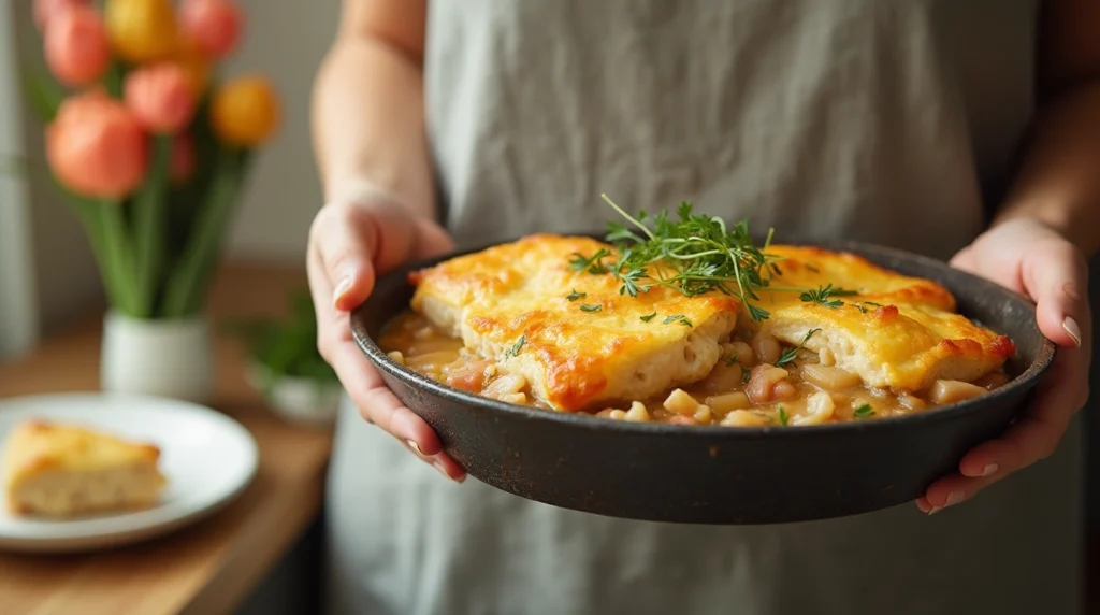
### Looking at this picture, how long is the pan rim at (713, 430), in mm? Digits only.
289

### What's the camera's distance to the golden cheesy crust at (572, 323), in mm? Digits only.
822

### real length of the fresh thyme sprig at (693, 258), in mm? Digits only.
144

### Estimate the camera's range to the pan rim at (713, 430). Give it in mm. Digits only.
719

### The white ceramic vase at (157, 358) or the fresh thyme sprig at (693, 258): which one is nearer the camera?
fresh thyme sprig

